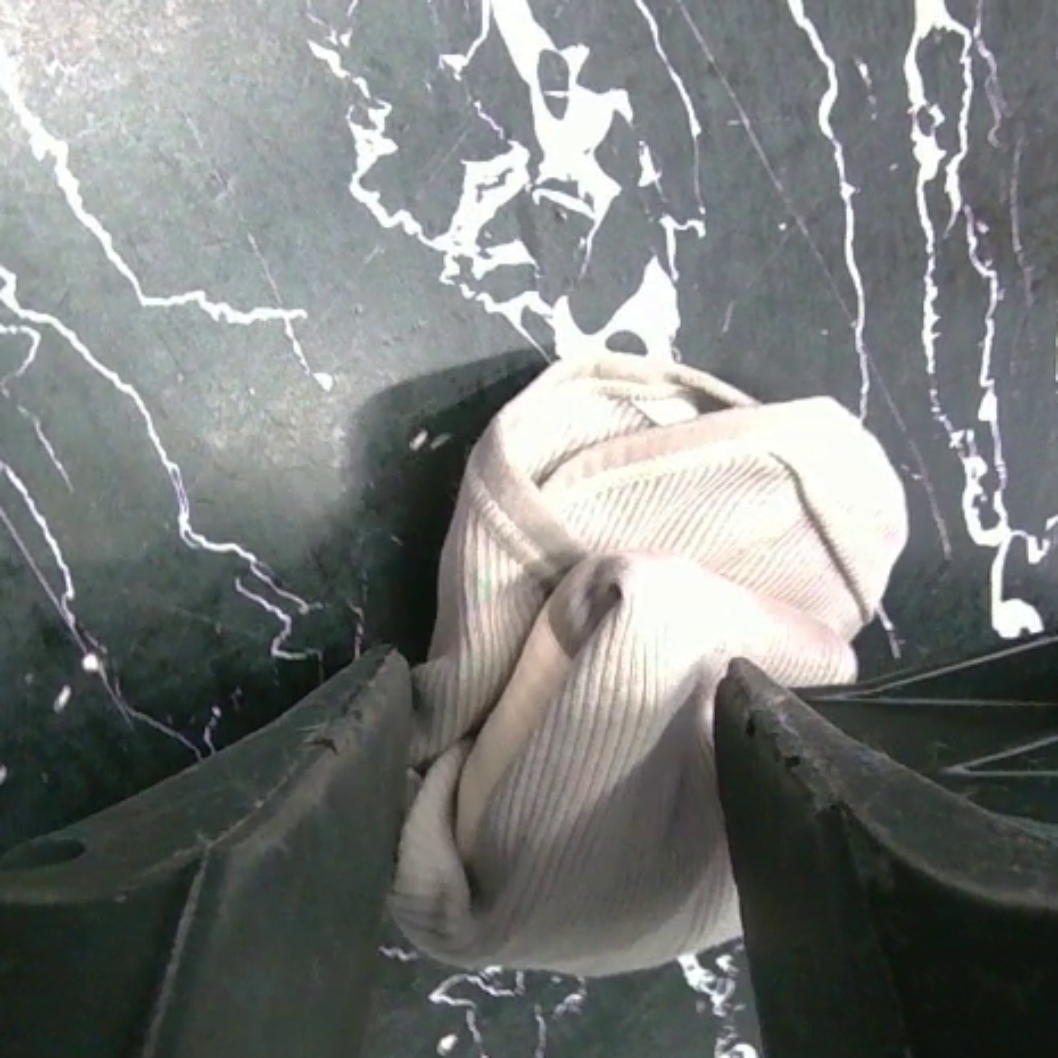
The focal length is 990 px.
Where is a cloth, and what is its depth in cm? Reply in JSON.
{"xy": [608, 604], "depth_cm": 13.6}
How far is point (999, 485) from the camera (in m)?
0.265
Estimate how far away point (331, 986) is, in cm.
10.6
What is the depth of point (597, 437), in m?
0.160
